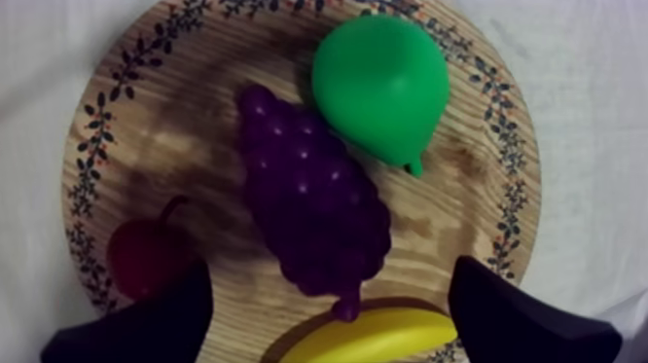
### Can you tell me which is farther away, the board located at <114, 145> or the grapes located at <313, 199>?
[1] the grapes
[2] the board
[2] the board

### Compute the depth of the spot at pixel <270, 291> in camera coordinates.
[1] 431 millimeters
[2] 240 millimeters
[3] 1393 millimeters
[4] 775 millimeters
[2] 240 millimeters

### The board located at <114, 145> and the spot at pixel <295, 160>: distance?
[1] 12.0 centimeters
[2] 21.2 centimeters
[1] 12.0 centimeters

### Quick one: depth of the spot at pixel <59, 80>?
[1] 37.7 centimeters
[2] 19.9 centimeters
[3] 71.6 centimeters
[2] 19.9 centimeters

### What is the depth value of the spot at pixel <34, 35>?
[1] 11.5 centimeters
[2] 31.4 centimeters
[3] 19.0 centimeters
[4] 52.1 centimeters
[3] 19.0 centimeters

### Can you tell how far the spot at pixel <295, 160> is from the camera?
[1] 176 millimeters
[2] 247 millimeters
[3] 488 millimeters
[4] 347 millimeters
[1] 176 millimeters

